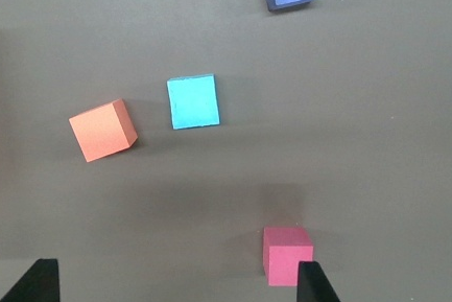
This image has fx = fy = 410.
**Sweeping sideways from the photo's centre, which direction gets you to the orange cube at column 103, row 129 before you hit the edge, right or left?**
left

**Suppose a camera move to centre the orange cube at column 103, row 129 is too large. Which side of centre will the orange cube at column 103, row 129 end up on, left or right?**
right

